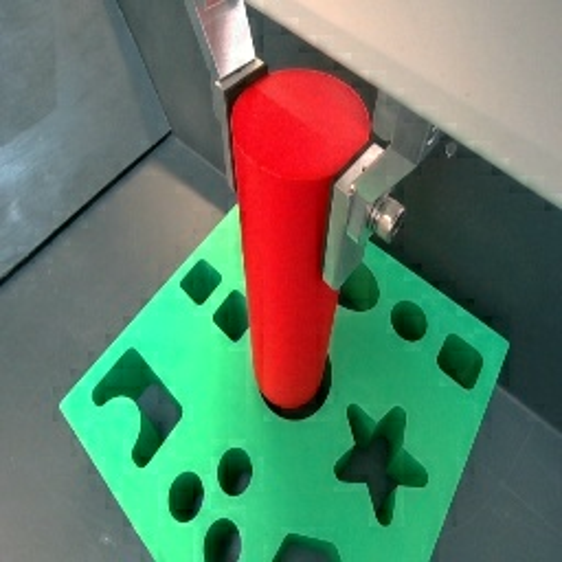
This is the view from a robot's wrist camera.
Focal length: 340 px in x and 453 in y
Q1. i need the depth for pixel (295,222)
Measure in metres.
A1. About 0.12 m

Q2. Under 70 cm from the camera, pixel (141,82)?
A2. Yes

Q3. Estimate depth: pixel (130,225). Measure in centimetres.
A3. About 37 cm

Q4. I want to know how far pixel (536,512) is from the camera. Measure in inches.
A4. About 9 in

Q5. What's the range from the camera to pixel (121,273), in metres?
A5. About 0.35 m

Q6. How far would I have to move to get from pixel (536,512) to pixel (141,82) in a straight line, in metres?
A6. About 0.50 m

